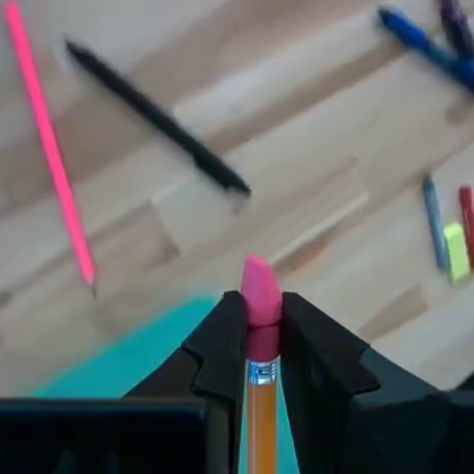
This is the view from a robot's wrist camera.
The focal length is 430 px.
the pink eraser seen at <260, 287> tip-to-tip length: 0.017 metres
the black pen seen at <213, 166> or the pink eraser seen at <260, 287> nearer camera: The pink eraser
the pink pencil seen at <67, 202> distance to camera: 0.263 metres
